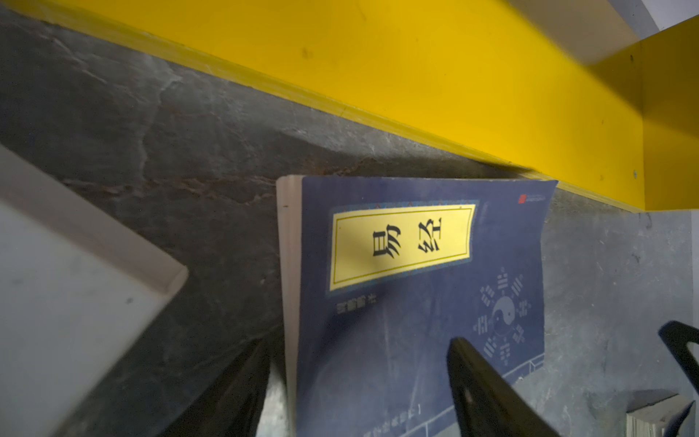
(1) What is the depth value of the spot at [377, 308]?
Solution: Depth: 0.116 m.
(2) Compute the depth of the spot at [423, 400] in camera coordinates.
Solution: 0.132 m or so.
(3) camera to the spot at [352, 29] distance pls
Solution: Depth: 0.116 m.
